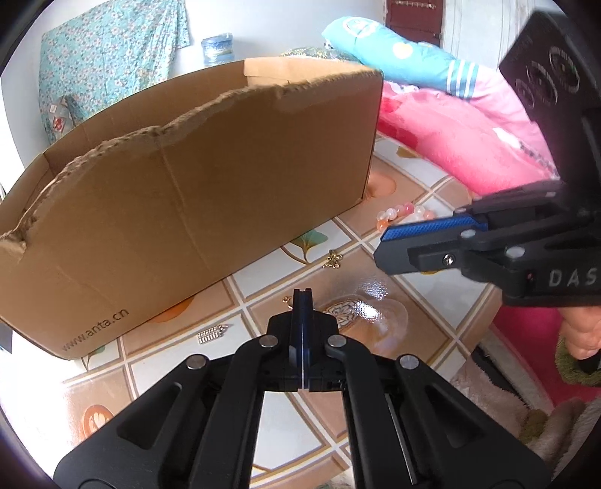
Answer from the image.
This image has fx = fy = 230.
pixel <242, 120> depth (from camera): 3 inches.
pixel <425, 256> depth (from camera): 4 inches.
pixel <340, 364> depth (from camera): 3 inches.
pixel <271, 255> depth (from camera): 6 inches.
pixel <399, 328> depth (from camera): 5 inches.
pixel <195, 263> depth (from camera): 5 inches.
